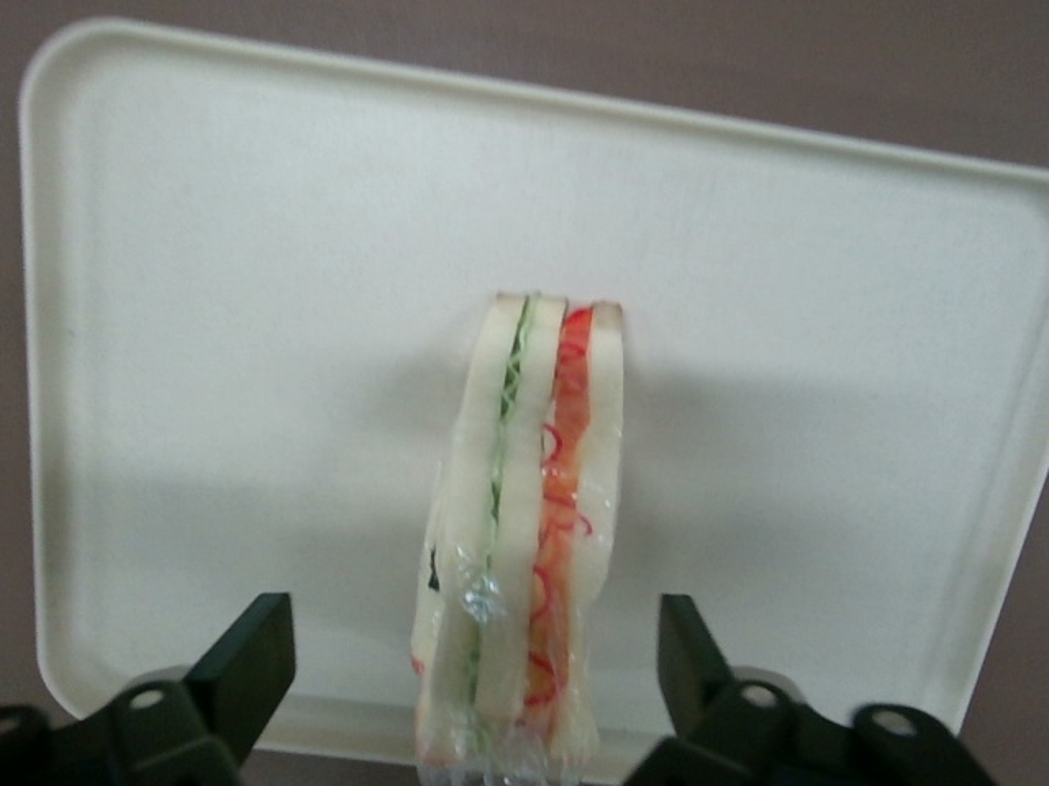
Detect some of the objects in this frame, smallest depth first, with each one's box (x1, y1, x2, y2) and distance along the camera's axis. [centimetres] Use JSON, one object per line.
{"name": "wrapped sandwich", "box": [411, 295, 623, 784], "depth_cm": 17.0}
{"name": "white tray", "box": [21, 21, 1049, 779], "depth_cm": 22.8}

